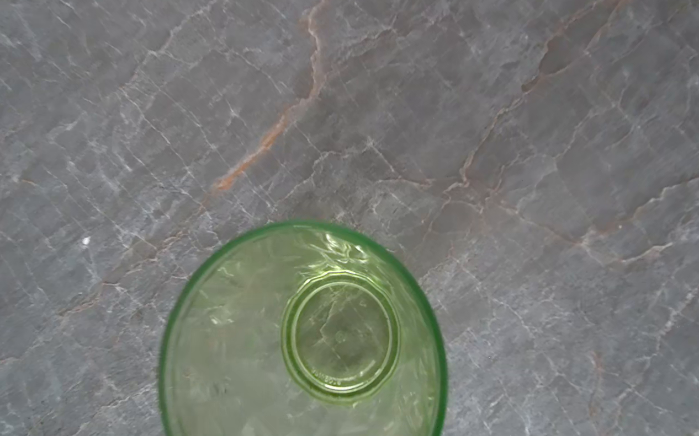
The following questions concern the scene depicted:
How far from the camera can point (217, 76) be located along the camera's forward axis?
223 mm

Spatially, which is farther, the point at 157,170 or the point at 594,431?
the point at 157,170

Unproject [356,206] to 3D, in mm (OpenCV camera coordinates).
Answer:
(4, -5, 201)

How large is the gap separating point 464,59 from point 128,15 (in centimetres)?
19.8

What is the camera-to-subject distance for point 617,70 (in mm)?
195

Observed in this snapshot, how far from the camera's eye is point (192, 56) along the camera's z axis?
0.227 metres

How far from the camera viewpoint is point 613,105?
192 mm

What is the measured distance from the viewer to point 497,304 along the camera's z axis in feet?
0.602

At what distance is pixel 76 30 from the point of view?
24.0cm

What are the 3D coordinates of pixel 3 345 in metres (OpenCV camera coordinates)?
(-0.197, 0.069, 0.214)

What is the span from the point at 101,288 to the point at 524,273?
23.0 centimetres

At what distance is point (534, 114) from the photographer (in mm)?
197

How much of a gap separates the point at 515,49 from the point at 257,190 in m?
0.156

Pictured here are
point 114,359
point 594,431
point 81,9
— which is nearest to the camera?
point 594,431

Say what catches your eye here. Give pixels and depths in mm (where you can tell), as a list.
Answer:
- dark marble countertop (543,151): 193 mm
- short green tumbler (257,369)

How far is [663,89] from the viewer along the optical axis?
0.191m

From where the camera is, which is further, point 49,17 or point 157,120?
point 49,17

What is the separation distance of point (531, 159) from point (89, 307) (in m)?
0.253
